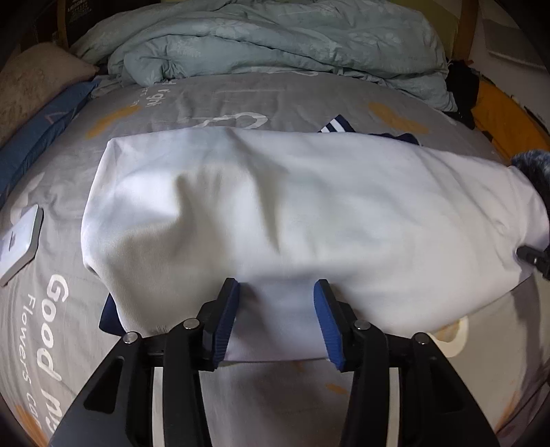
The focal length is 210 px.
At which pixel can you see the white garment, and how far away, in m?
(275,206), 0.137 m

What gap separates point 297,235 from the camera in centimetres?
12.9

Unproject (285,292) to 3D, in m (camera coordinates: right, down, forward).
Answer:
(0.007, 0.037, 0.121)

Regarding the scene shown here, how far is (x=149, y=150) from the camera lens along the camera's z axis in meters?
0.144

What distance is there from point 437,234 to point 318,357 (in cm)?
12.0

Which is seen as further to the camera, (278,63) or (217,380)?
(278,63)

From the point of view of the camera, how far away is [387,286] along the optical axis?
0.395 feet

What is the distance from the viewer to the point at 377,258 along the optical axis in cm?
12.2

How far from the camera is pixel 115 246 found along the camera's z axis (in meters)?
0.100

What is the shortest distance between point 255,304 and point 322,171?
109mm

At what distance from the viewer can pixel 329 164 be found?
16.1cm

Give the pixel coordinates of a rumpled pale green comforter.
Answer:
(275, 45)

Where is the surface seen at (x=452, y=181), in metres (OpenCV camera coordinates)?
(0.177, -0.048, 0.149)

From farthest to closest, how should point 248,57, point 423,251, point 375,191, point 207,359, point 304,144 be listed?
point 248,57
point 304,144
point 375,191
point 423,251
point 207,359

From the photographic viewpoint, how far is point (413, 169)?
0.152m

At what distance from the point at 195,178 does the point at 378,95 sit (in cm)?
51.5

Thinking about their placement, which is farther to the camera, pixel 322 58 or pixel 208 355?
pixel 322 58

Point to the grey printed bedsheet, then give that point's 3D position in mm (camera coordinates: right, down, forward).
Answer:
[172, 100], at (-204, -261, 332)

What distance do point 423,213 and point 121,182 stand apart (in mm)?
230

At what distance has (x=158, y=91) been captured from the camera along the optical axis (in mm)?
361
